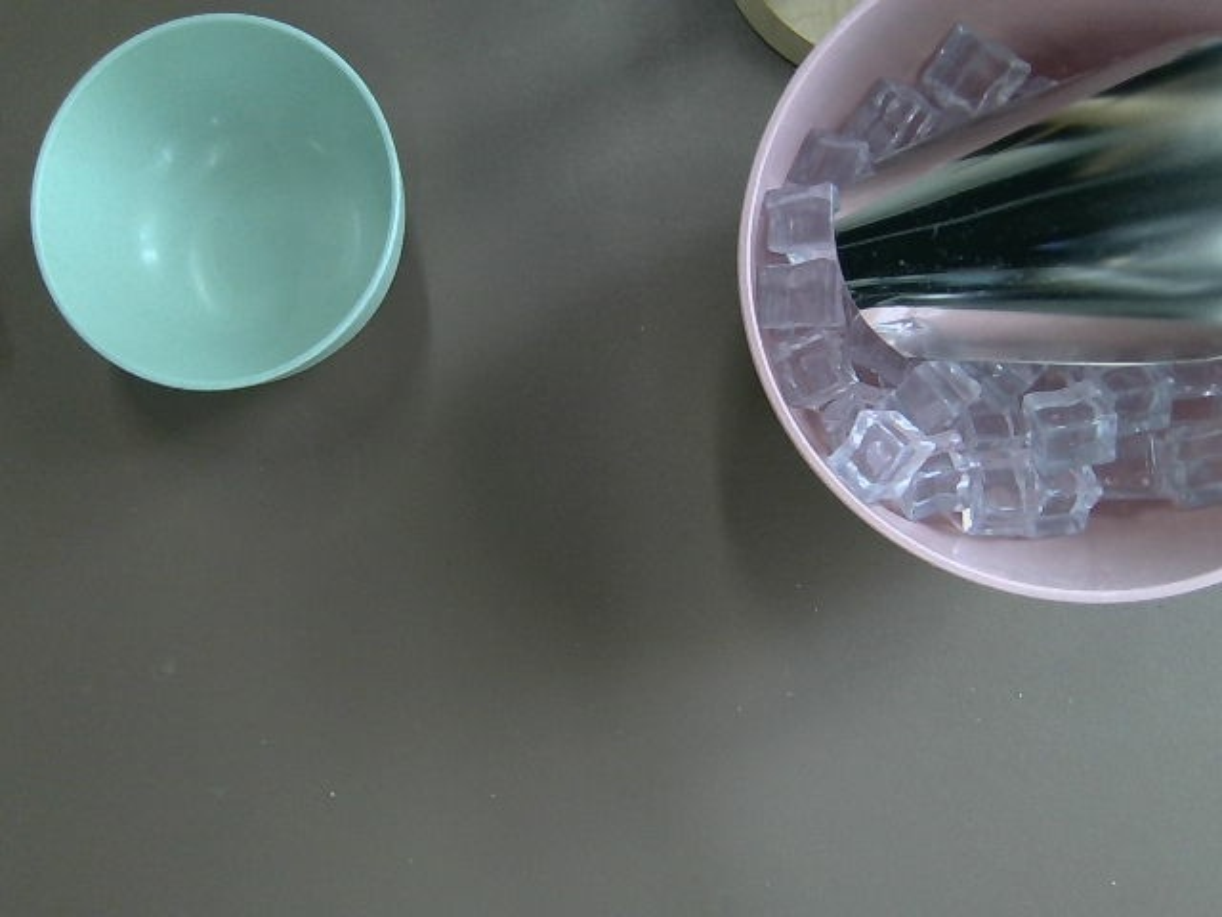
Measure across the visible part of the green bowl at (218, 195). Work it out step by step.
Physical size ≈ 13.2 cm
Edge pixels: (35, 244), (396, 159)
Size in pixels = sqrt((396 - 35)^2 + (244 - 159)^2) = 371 px
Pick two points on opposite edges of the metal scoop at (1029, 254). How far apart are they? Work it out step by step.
Physical size ≈ 7.9 cm
Edge pixels: (1029, 100), (1029, 360)
Size in pixels = 360 - 100 = 260 px
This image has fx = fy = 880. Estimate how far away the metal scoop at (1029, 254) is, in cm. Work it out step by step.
Distance = focal length * physical size / size in pixels = 880 * 7.9 / 260 = 26.7 cm
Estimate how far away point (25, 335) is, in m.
0.371
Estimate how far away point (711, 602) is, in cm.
35.2
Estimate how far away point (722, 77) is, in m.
0.360
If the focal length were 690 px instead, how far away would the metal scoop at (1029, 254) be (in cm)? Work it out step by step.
Distance = focal length * physical size / size in pixels = 690 * 7.9 / 260 = 21.0 cm
